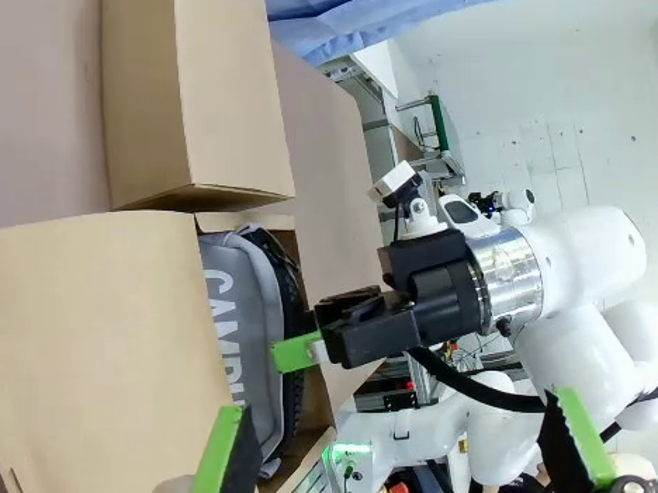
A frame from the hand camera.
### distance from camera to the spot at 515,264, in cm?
39.4 centimeters.

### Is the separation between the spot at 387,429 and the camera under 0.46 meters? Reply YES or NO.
NO.

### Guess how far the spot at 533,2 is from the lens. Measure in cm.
282.8 centimeters.

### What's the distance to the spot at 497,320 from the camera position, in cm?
39.9 centimeters.

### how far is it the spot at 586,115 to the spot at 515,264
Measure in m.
3.382 meters.

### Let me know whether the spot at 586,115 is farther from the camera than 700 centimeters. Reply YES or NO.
NO.

